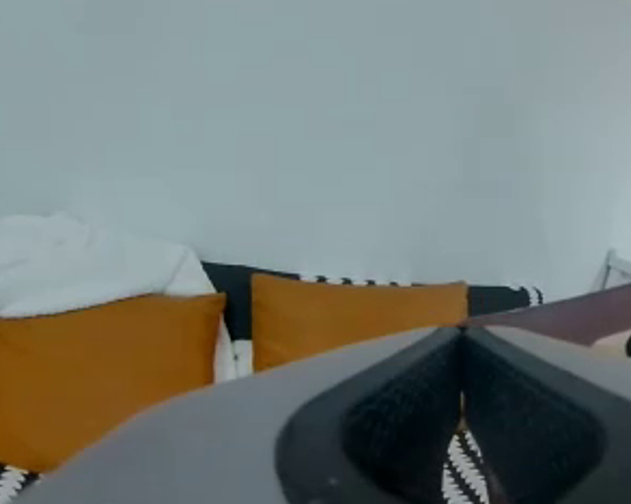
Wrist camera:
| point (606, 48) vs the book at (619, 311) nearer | the book at (619, 311) |
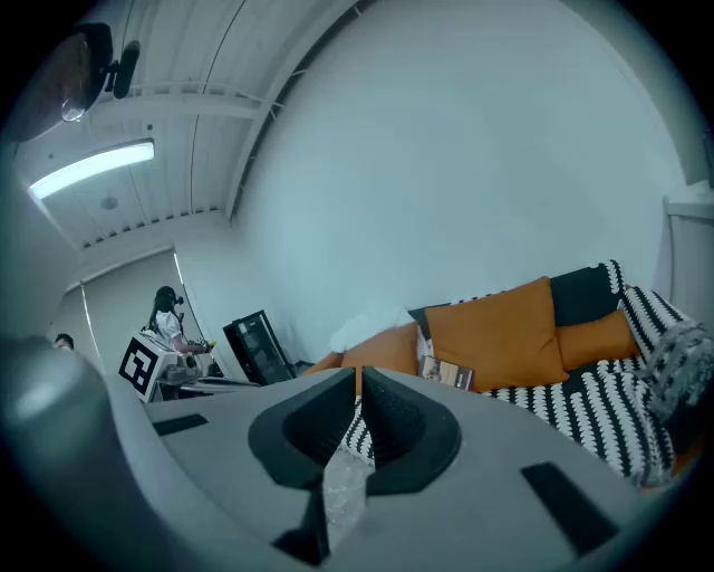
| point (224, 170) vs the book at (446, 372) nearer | the book at (446, 372) |
